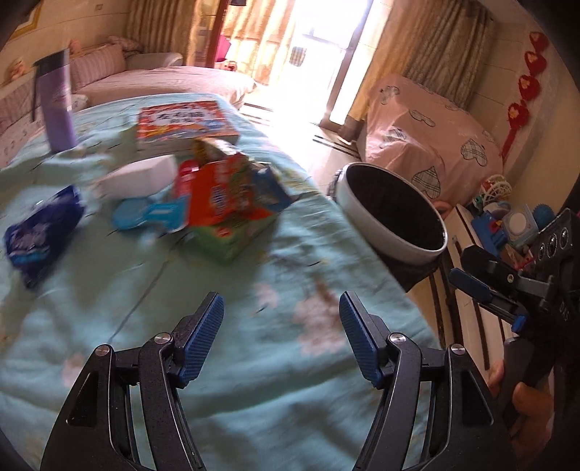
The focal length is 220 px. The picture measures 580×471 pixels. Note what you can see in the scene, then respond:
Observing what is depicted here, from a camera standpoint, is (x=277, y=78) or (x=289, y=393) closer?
(x=289, y=393)

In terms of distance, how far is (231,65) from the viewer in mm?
2459

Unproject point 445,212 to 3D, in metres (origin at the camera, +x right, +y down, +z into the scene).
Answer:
(1.018, -0.153, 1.087)

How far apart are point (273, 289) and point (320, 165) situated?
55.59 inches

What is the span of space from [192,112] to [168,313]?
13.97 inches

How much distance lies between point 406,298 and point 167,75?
181.1 centimetres

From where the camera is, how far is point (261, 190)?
19.0 centimetres

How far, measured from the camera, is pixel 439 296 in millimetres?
906

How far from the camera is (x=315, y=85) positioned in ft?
8.895

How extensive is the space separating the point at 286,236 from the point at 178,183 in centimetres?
12.7

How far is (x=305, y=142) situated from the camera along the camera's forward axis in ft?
5.525

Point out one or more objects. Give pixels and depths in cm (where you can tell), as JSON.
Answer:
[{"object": "blue packet", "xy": [43, 228]}, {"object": "book", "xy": [185, 121], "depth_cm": 31.2}, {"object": "purple bottle", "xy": [58, 105]}, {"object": "sofa", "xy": [163, 79], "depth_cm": 103.8}, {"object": "round bin", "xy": [394, 214], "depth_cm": 39.6}, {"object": "teal-covered table", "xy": [253, 326], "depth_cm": 16.4}]

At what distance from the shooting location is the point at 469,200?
3.183 feet

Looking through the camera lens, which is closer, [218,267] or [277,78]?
[218,267]

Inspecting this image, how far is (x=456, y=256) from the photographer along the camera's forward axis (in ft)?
2.979

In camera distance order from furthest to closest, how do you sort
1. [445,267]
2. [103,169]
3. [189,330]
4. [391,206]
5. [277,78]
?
1. [277,78]
2. [445,267]
3. [391,206]
4. [103,169]
5. [189,330]

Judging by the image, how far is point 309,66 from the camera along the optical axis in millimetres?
2559

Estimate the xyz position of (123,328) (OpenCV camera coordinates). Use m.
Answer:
(-0.120, 0.070, 0.131)
